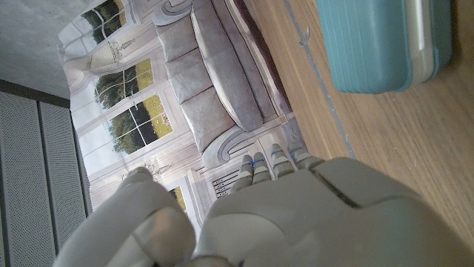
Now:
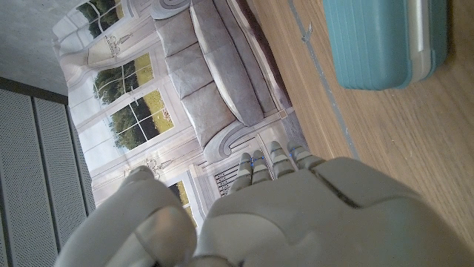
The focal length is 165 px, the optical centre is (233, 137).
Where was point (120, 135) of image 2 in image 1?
[119, 139]
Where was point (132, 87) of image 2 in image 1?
[133, 92]
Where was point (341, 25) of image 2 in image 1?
[334, 25]
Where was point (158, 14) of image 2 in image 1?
[159, 20]
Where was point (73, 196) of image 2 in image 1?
[74, 199]
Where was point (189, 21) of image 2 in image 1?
[190, 27]
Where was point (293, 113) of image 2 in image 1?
[293, 119]
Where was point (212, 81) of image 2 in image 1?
[211, 86]
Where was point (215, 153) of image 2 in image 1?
[214, 159]
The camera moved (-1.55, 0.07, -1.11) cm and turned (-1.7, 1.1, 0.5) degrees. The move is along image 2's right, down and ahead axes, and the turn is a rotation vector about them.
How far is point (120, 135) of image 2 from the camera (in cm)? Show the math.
In image 1: (119, 139)
Lens distortion: small
Without the rotation = (119, 139) rotated by (1.7, -1.1, -0.5) degrees = (114, 135)
Disparity in x = 114 - 120 = -6 px, too small to triangulate
Depth ≈ 68.6 cm
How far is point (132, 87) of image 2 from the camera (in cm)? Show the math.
In image 1: (133, 92)
Lens distortion: small
Without the rotation = (133, 92) rotated by (1.7, -1.1, -0.5) degrees = (127, 87)
Disparity in x = 127 - 132 = -5 px, too small to triangulate
Depth ≈ 67.5 cm
